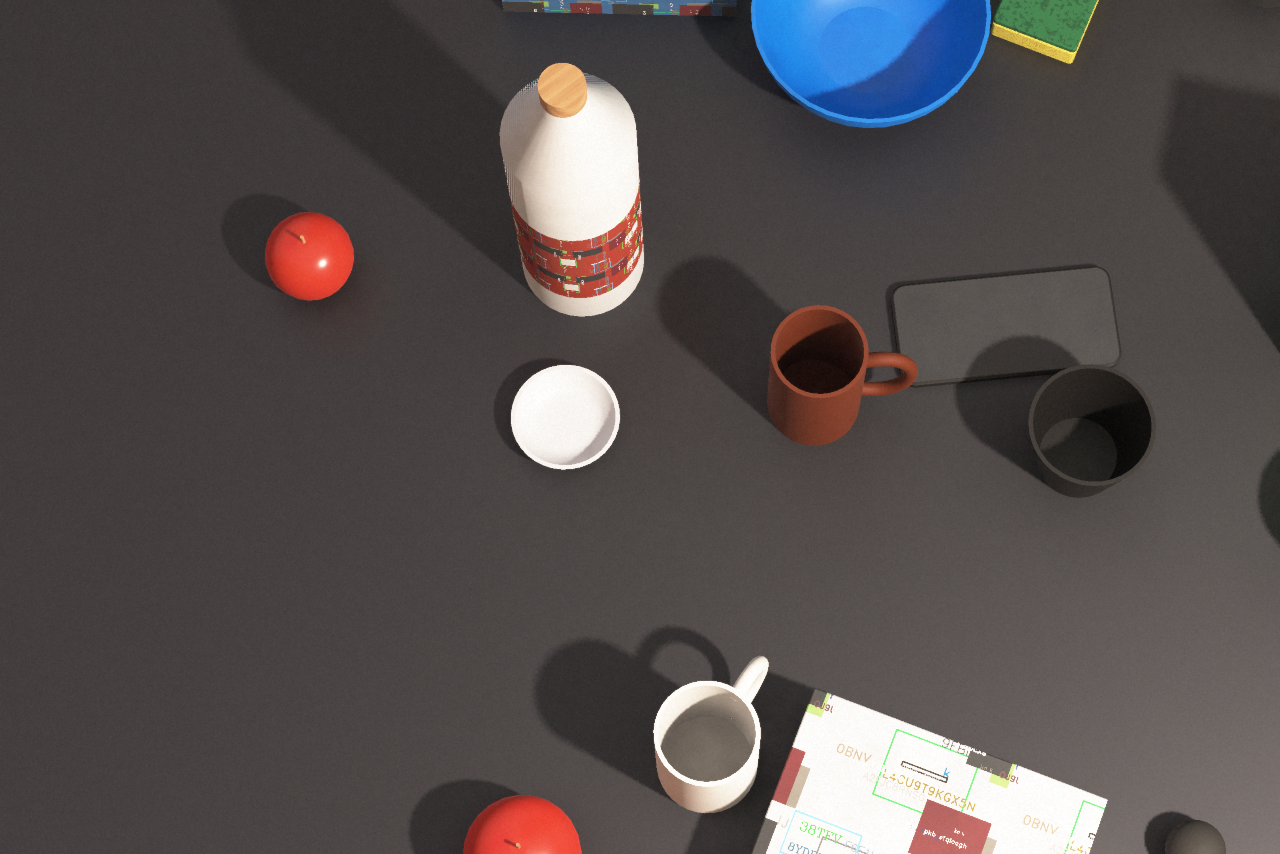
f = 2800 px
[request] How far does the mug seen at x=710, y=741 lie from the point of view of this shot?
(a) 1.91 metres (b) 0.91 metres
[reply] (a)
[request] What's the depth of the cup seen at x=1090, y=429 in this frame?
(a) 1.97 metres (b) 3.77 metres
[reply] (a)
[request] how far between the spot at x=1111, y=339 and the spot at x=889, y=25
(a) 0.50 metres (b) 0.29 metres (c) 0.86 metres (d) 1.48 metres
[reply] (b)
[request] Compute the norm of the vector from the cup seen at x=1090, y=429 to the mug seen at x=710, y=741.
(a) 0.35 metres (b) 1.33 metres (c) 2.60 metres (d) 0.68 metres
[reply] (a)
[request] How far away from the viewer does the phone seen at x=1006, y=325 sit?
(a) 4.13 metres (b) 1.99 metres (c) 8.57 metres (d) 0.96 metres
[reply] (b)
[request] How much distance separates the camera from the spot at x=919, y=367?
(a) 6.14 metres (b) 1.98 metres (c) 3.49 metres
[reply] (b)
